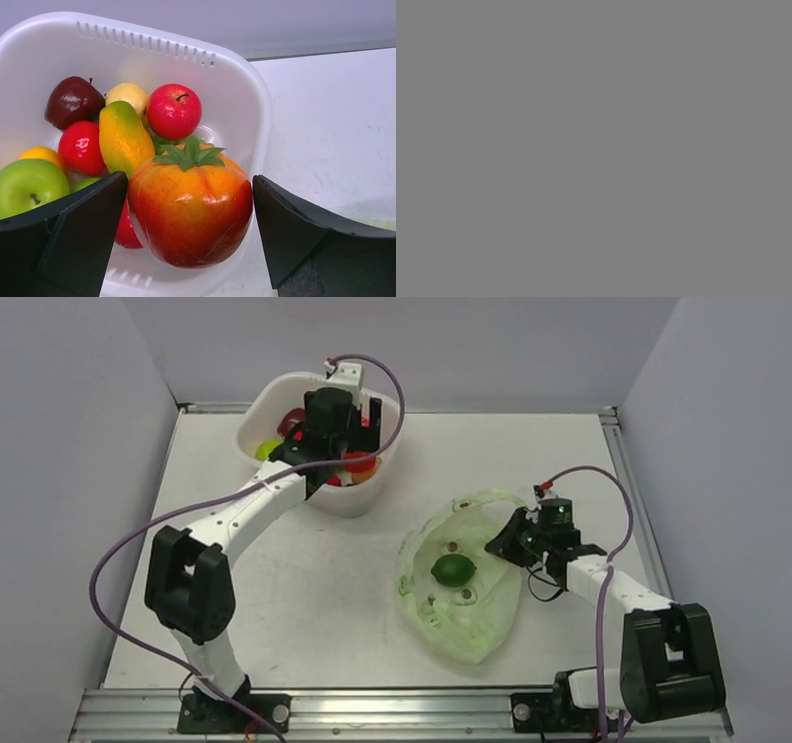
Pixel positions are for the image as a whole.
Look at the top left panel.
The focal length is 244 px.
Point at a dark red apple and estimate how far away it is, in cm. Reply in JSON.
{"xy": [73, 102], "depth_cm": 35.5}
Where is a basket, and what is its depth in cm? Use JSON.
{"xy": [155, 46], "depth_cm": 31.3}
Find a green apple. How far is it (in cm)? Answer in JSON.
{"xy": [30, 186], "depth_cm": 26.5}
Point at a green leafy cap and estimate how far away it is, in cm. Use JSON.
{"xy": [190, 155], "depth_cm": 14.2}
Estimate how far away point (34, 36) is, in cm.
30.9
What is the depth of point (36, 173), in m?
0.269
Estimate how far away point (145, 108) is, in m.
0.360
